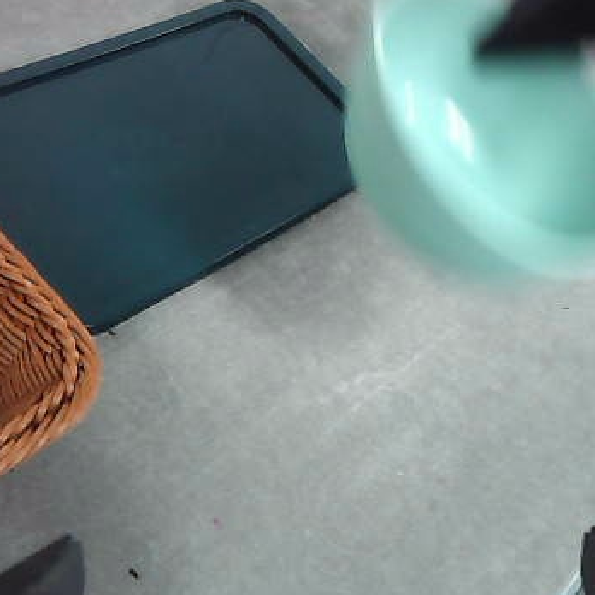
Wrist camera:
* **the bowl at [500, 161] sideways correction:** right by 8.0 cm
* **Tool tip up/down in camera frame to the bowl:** up
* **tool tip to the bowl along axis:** 28.9 cm
